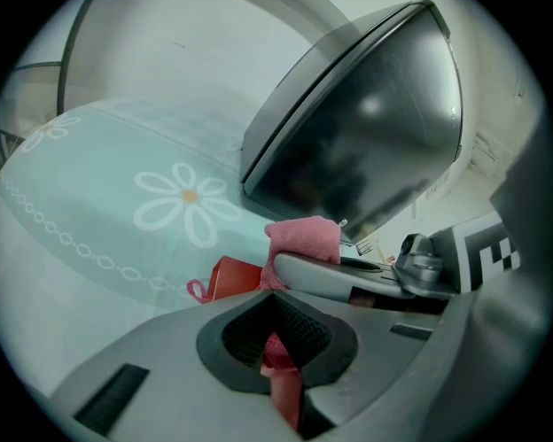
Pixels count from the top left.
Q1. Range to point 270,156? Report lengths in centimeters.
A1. around 15.8 centimeters

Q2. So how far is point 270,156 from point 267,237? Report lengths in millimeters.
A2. around 120 millimeters

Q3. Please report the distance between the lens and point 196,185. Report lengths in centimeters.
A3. around 17.9 centimeters

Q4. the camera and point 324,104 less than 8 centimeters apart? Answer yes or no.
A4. no

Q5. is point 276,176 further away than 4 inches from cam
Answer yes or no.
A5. yes

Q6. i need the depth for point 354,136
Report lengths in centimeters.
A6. around 14.3 centimeters

